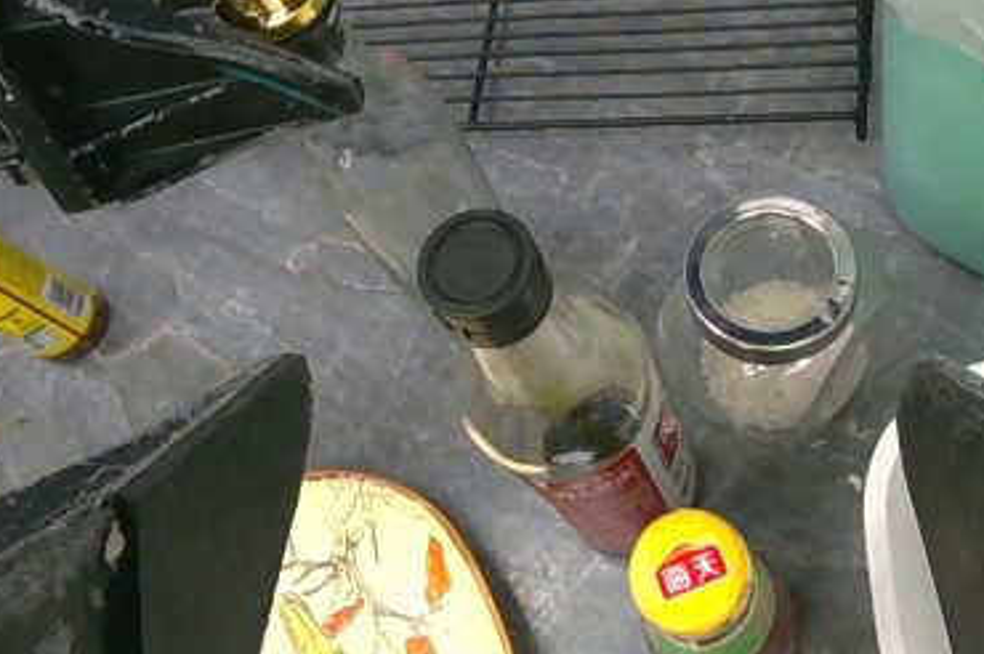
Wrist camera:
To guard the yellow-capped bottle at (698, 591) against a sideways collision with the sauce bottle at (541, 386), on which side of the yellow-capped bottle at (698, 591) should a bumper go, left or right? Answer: left
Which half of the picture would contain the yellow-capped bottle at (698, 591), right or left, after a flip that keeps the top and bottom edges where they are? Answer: left
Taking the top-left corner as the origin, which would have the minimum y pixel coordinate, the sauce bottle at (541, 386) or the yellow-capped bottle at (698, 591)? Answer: the sauce bottle
